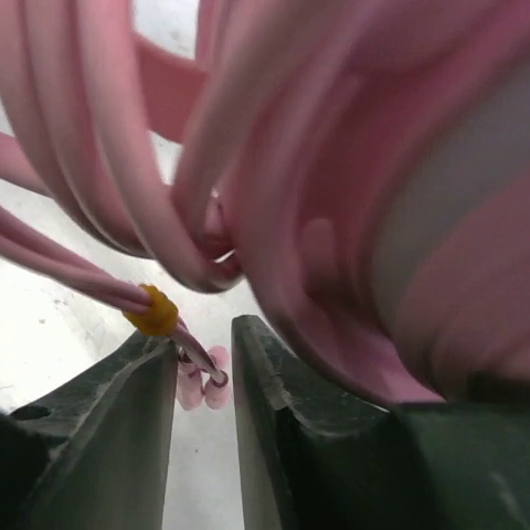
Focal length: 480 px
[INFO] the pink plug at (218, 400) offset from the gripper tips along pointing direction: 1 centimeter
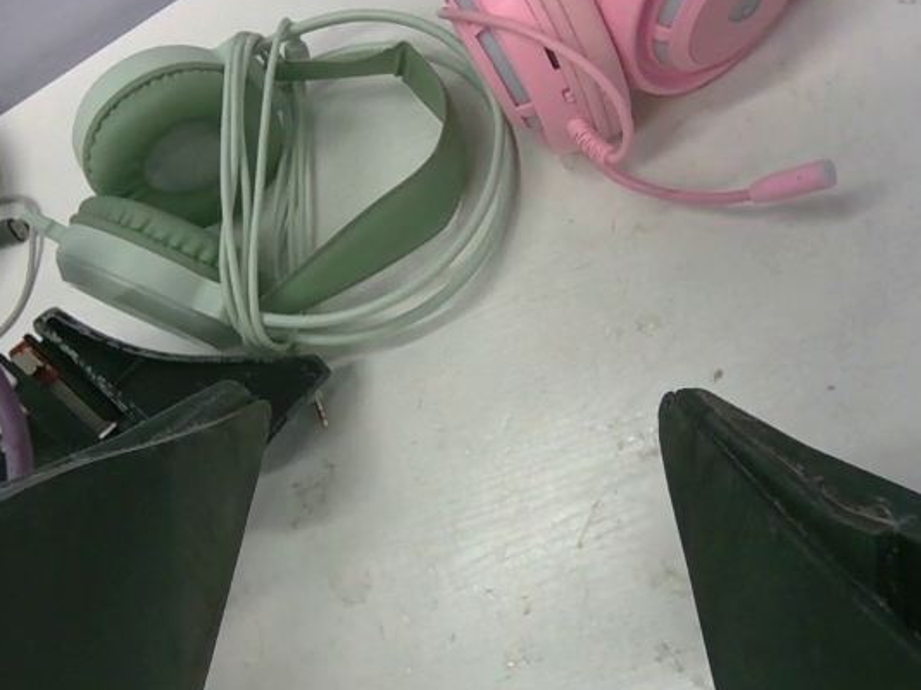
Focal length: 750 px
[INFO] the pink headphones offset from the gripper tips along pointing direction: 18 centimeters
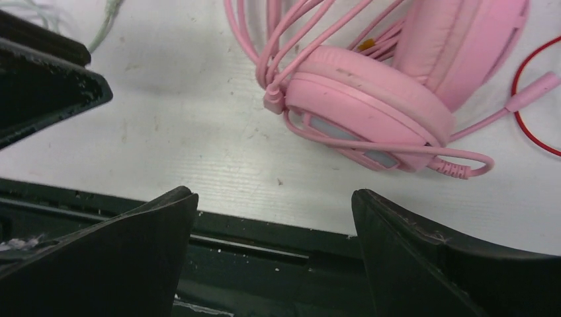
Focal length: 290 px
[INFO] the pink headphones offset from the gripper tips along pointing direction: 3 centimeters
